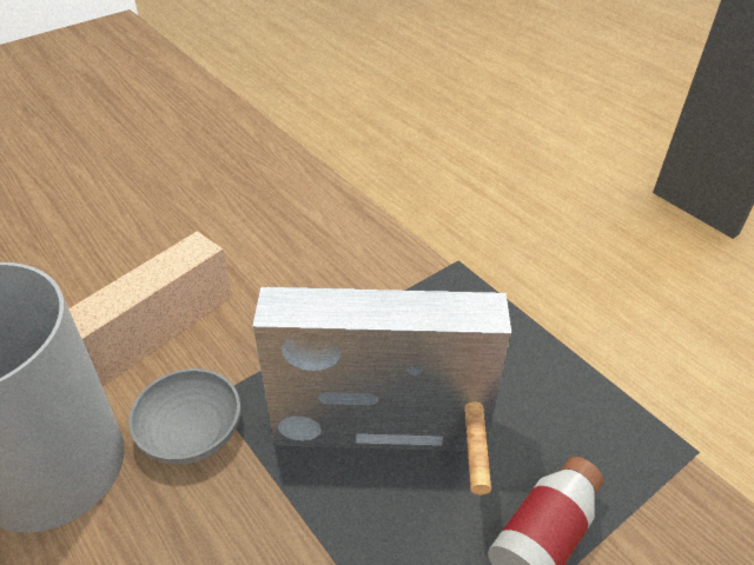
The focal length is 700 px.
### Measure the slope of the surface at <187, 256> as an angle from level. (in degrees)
about 0 deg

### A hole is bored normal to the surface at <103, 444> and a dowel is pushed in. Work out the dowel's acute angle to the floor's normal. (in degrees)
about 89 deg

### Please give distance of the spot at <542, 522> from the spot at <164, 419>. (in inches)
about 12 in

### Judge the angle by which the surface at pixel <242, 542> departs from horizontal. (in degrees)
about 0 deg

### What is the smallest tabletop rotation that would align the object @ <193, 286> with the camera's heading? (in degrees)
about 41 deg

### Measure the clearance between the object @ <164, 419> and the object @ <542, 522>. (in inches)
about 8 in

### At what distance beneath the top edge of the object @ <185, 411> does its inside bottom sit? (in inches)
about 1 in

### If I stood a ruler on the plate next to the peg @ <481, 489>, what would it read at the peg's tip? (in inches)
about 3 in

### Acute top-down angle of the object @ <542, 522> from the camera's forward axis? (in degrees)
about 39 deg

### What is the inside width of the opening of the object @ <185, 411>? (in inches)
about 3 in

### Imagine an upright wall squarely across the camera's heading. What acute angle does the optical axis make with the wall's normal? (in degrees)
about 45 deg

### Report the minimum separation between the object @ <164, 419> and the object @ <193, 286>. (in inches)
about 2 in

